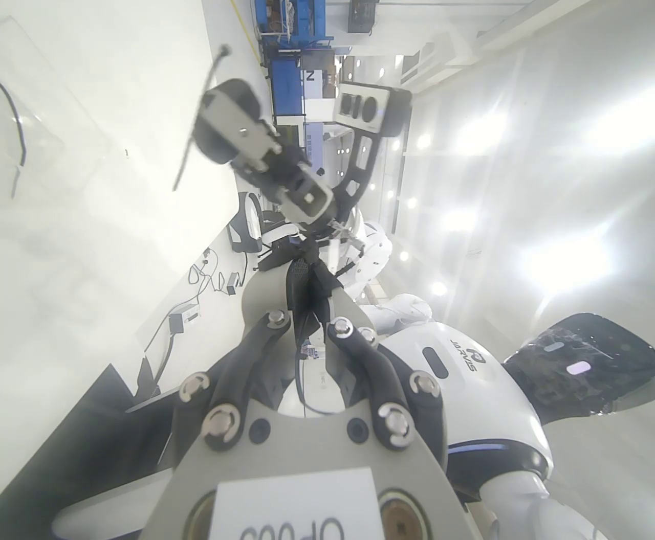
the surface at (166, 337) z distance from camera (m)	1.441
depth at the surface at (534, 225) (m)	3.027
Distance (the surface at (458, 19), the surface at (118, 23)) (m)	6.194
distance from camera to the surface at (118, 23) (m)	0.311
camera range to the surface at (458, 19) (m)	4.039
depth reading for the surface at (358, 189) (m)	0.242
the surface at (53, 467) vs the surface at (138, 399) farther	surface at (138, 399)
